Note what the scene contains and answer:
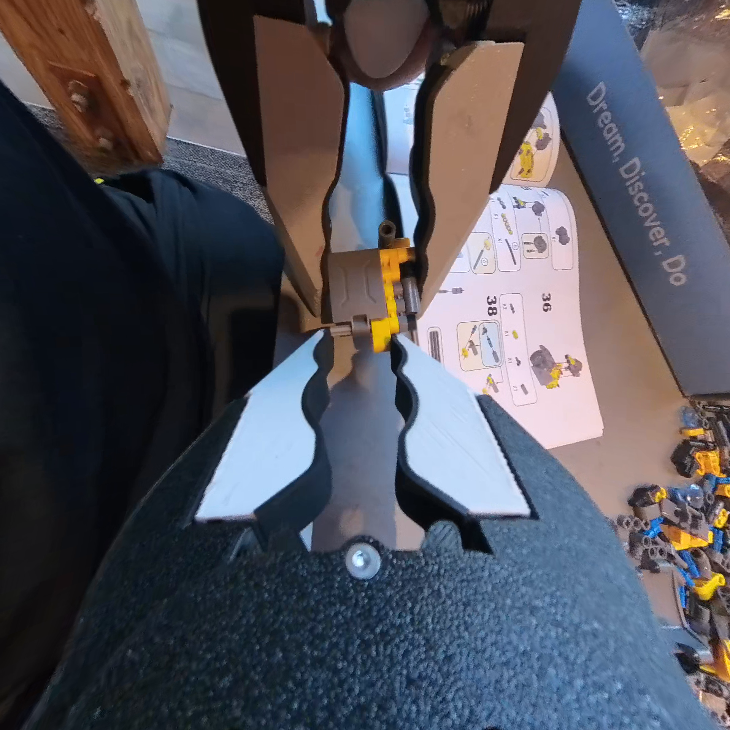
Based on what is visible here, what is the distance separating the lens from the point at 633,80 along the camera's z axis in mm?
194

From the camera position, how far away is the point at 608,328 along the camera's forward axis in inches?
8.78

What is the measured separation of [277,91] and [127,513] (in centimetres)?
18.9

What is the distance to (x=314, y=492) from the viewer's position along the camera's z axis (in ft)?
0.232

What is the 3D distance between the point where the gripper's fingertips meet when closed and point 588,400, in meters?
0.164

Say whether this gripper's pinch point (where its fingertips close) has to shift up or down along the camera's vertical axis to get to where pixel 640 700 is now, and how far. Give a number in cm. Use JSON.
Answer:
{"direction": "down", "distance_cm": 5.6}

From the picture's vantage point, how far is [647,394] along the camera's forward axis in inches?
8.78

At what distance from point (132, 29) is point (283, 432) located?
99.4 centimetres

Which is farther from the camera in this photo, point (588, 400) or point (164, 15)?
point (164, 15)

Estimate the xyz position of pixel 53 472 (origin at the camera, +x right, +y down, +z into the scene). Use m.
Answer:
(-0.117, 0.041, 0.115)

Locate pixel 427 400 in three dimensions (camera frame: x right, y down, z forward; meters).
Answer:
(0.019, 0.011, 0.094)

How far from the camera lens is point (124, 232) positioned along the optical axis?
0.582ft

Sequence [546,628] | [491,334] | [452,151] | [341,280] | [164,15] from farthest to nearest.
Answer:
[164,15], [491,334], [341,280], [452,151], [546,628]

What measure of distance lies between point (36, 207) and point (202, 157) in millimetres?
936

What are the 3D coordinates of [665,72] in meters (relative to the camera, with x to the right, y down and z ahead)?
(0.204, -0.198, 0.208)

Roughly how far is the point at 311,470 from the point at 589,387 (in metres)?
0.214

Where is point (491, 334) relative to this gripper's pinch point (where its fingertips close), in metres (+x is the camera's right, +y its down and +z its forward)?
(0.079, -0.005, 0.036)

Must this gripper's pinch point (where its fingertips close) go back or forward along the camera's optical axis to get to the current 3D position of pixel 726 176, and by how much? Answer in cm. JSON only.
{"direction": "forward", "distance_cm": 3.9}

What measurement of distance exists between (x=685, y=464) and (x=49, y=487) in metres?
0.354

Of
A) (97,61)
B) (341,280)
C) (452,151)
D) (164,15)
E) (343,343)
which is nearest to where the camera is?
(452,151)

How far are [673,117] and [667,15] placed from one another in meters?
0.063

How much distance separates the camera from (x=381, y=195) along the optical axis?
0.189 m

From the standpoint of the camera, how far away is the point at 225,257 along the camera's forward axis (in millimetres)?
275

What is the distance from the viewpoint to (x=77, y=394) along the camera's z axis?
0.127 metres

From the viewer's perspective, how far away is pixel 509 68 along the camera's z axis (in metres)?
0.089

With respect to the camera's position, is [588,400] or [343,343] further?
[588,400]

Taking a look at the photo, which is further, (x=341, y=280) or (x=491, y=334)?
(x=491, y=334)
